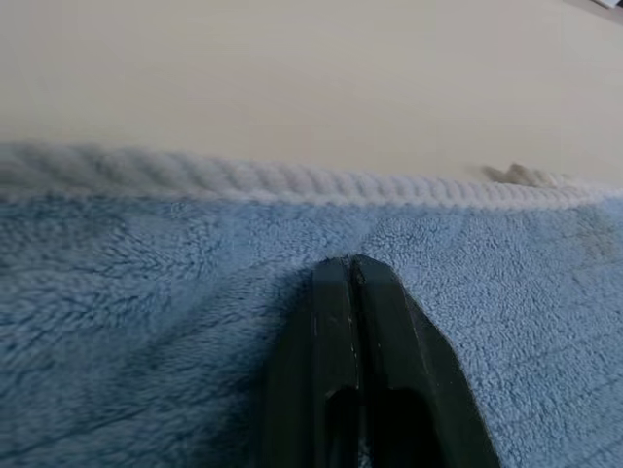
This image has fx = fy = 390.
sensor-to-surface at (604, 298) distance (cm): 13
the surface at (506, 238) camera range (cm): 12
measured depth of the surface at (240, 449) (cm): 7
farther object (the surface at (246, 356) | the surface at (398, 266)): surface at (398, 266)
